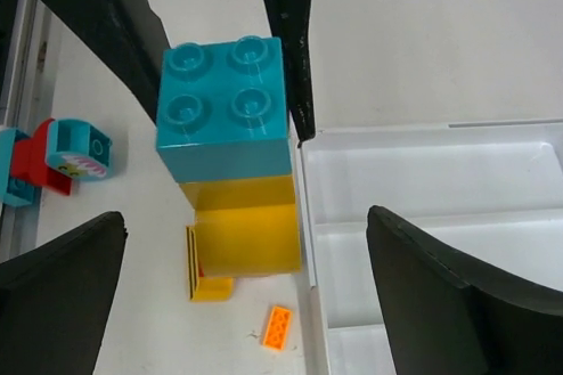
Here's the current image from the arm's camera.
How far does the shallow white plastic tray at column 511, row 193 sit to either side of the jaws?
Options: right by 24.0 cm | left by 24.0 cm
right by 24.0 cm
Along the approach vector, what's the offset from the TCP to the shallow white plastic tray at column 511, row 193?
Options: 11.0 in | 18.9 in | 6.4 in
6.4 in
